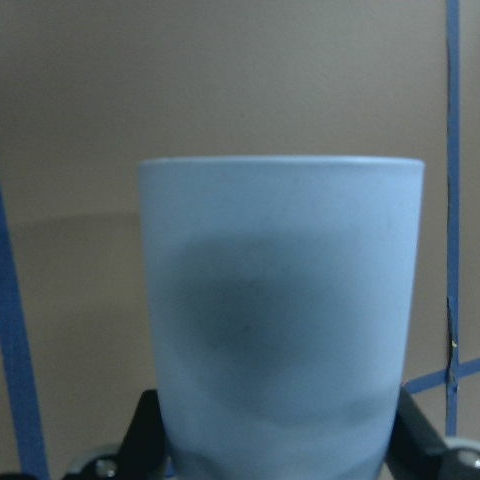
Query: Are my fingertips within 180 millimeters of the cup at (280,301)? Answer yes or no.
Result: Yes.
